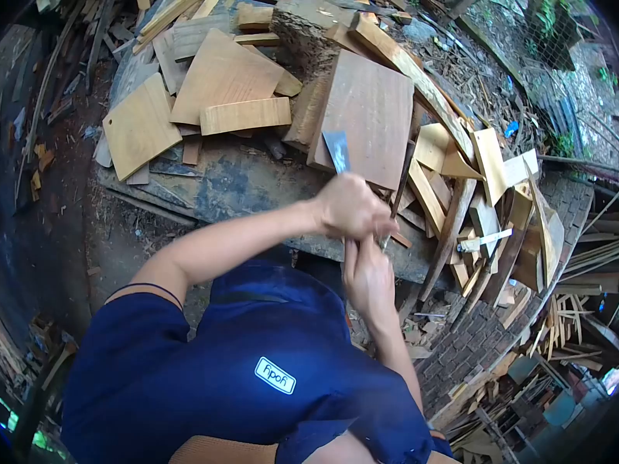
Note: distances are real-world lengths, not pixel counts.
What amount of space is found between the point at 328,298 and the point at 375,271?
11.6 centimetres

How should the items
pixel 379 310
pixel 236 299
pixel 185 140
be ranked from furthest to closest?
pixel 185 140
pixel 236 299
pixel 379 310

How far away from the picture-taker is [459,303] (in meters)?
1.79

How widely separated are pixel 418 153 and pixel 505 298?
2.848 ft

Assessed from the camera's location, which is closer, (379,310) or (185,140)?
(379,310)

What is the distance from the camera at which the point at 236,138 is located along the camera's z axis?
0.53 meters

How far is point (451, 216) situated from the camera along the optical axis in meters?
0.62

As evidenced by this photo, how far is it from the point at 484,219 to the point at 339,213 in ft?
1.99

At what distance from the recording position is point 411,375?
301 millimetres

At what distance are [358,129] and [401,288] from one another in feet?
4.49

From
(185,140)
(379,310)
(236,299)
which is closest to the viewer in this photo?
(379,310)

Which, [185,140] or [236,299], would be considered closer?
[236,299]

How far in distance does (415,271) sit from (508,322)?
95.4 cm

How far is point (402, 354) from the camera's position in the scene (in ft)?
0.99

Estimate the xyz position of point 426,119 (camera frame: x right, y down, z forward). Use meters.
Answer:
(0.353, -0.340, 0.596)

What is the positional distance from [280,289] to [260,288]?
1.29 inches

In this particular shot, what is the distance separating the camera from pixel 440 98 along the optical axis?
1.389 feet

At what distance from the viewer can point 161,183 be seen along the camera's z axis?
50.9 centimetres

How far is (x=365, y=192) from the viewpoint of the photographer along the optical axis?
0.31 metres

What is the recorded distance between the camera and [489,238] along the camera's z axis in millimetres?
622

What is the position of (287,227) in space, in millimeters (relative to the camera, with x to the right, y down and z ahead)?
(-28, -6, 311)

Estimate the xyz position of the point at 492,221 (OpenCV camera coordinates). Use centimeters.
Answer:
(64.3, -3.9, 65.5)
